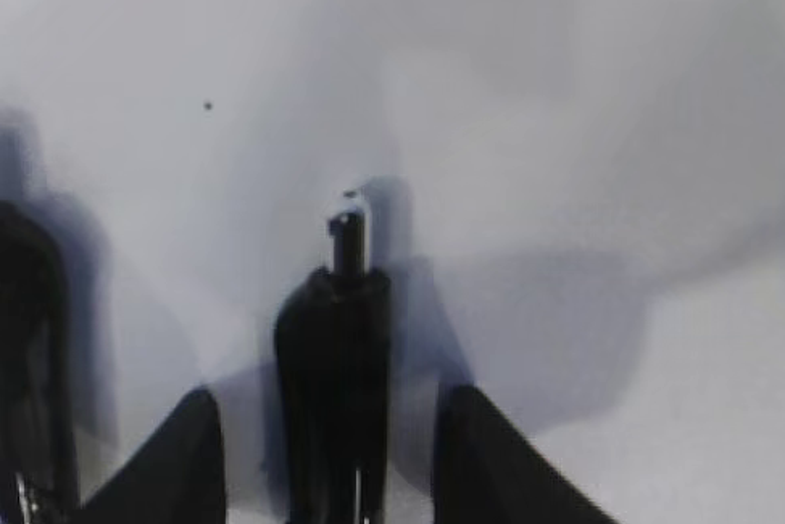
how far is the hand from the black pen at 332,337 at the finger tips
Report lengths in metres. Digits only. 0.02
